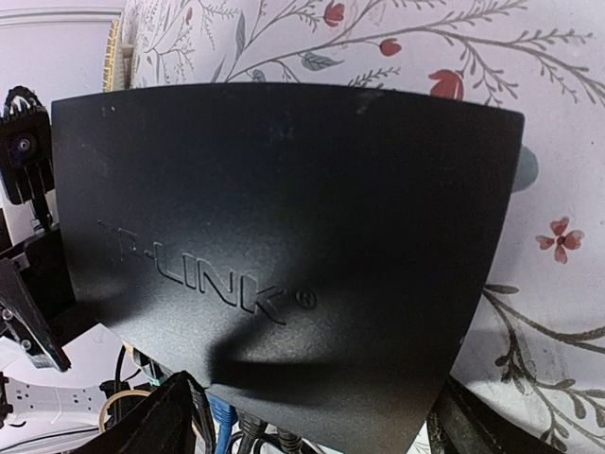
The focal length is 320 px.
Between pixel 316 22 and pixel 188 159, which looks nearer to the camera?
pixel 188 159

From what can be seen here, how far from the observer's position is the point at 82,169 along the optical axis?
0.334ft

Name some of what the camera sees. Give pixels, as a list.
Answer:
- blue plug [219,418]

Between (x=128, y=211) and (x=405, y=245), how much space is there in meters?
0.08

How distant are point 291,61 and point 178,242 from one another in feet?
0.29

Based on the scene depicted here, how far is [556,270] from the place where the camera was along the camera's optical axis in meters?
0.06

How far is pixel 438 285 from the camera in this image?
0.06m

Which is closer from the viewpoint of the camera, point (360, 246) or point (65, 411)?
point (360, 246)

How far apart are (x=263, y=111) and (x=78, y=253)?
0.12 m

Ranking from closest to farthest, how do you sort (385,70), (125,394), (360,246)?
(360,246), (385,70), (125,394)

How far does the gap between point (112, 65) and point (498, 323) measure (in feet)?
1.67

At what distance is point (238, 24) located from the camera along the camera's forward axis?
0.508 ft

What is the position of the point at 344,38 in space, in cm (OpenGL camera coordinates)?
(1.4, 6.6, -10.1)

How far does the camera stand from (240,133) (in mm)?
68

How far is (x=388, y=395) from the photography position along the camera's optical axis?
0.239 ft

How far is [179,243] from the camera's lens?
87 mm

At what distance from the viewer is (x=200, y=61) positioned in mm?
198

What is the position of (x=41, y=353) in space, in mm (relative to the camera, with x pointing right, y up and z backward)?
(-136, -66, -119)
